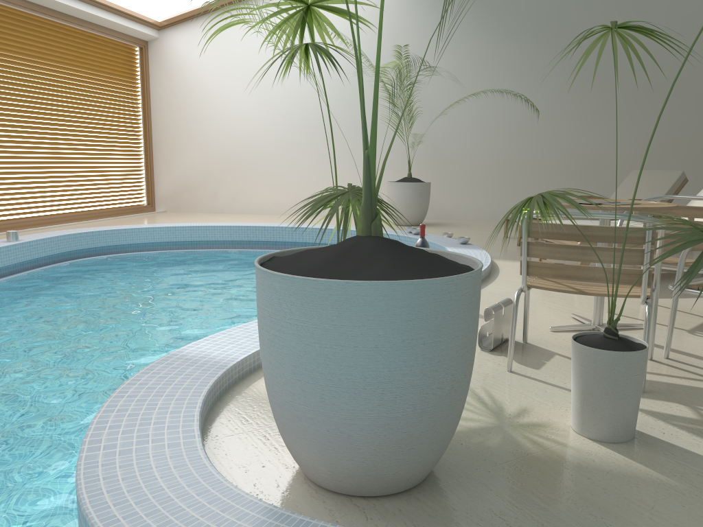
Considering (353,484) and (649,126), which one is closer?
(353,484)

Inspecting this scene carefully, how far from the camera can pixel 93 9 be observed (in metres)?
8.99

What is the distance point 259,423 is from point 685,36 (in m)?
9.12

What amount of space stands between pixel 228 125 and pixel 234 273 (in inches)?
193

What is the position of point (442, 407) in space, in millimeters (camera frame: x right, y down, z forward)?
(241, 383, 1615)

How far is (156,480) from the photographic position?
1.63 metres

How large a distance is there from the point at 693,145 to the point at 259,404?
8.76 meters

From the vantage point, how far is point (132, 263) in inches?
279

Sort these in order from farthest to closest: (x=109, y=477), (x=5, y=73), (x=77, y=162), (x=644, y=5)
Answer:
(x=77, y=162) → (x=644, y=5) → (x=5, y=73) → (x=109, y=477)

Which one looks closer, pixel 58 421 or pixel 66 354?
pixel 58 421

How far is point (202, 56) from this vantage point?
10549 mm

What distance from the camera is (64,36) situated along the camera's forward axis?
30.0 feet

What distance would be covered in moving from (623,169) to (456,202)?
8.29 feet

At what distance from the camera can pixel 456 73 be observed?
956 centimetres

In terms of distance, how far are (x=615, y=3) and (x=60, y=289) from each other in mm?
8327

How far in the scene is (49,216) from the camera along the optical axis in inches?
342

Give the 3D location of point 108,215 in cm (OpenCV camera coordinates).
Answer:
(-396, -79, 993)

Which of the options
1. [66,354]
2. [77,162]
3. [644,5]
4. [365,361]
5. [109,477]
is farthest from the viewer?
[77,162]

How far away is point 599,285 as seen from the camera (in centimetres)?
292

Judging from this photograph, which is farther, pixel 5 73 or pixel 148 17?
pixel 148 17

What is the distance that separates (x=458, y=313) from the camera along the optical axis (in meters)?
1.58

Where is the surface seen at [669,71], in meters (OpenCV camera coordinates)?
(4.61, -2.79, 8.82)

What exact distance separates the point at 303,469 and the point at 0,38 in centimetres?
845
